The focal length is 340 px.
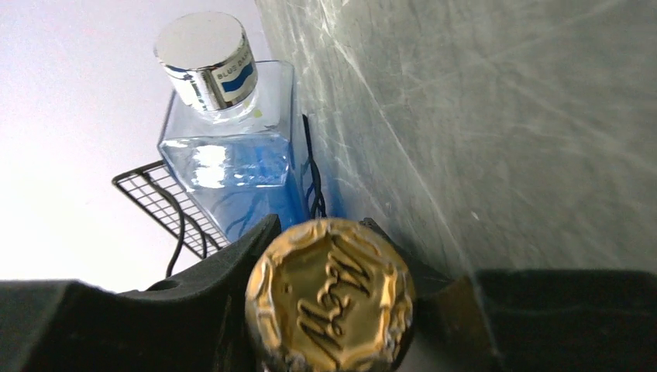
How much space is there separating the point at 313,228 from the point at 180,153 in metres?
0.11

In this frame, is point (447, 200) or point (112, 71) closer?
point (447, 200)

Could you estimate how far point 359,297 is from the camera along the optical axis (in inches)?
2.71

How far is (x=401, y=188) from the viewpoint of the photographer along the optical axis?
0.12 metres

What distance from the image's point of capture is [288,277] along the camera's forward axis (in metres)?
0.07

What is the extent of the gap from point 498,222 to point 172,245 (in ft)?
1.41

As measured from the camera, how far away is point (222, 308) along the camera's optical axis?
0.234ft

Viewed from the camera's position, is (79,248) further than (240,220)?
Yes

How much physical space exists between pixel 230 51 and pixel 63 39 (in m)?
0.30

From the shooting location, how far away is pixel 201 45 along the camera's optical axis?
0.12 m

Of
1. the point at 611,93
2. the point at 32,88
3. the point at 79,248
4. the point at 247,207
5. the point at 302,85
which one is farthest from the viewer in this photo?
the point at 79,248

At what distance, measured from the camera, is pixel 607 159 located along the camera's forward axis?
0.04 m

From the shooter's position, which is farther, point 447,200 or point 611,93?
point 447,200

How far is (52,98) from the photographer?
0.33m

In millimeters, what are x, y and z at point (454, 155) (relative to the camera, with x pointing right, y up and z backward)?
(28, 7, -78)

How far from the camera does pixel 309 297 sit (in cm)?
6.9

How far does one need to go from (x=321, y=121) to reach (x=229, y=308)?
0.15m

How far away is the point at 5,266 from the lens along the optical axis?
14.77 inches

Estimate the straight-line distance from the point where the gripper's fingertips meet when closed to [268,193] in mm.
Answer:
39

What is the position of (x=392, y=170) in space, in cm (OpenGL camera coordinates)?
(2.1, 0.5, -12.1)

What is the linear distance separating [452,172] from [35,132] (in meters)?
0.42

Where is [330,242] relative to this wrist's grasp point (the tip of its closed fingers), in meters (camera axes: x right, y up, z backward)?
(0.005, 0.006, 0.076)

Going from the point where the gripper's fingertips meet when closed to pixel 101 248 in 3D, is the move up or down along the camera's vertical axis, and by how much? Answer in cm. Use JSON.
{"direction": "down", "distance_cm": 5.8}

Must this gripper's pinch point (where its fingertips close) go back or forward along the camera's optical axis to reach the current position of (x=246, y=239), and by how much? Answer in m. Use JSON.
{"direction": "back", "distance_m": 0.036}

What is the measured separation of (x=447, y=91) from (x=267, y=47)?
0.33m

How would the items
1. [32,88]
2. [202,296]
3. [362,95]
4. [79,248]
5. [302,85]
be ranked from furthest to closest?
1. [79,248]
2. [32,88]
3. [302,85]
4. [362,95]
5. [202,296]

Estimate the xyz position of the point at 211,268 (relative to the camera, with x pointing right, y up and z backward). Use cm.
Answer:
(-3.2, -2.2, -8.8)
